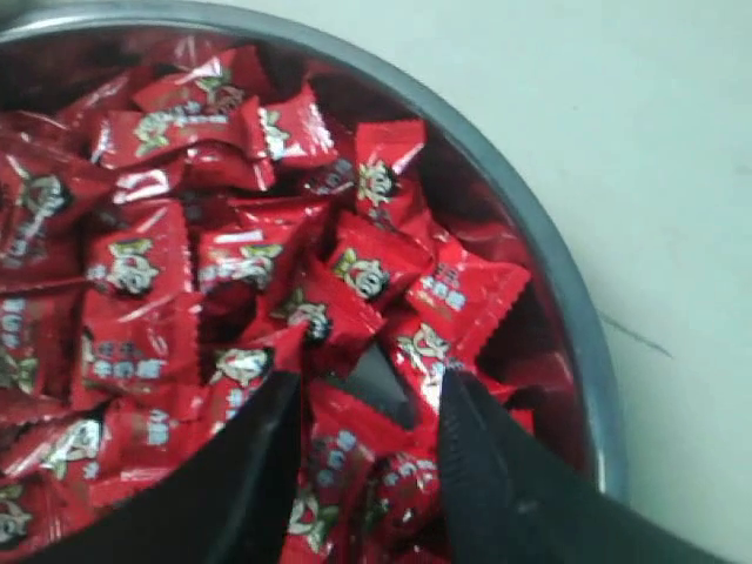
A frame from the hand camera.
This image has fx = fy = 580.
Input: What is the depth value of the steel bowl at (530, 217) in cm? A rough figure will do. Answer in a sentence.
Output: The camera sees the steel bowl at (530, 217) at a depth of 15 cm.
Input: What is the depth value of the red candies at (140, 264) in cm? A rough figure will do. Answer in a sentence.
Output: The camera sees the red candies at (140, 264) at a depth of 14 cm.
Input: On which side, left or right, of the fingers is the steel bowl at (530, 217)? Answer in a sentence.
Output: To grasp the steel bowl at (530, 217), the jaws have to slide right.
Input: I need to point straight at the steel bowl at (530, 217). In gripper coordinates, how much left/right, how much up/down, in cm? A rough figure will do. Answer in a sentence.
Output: To center the steel bowl at (530, 217) on the tool axis, the gripper moves 4 cm right and 3 cm up.
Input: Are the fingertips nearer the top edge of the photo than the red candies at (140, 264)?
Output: No.
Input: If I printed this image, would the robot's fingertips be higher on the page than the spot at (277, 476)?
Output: Yes.
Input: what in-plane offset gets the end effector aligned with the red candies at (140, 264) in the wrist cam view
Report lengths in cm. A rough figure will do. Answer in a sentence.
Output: The planar move that aligns the end effector with the red candies at (140, 264) is 6 cm left and 2 cm up.
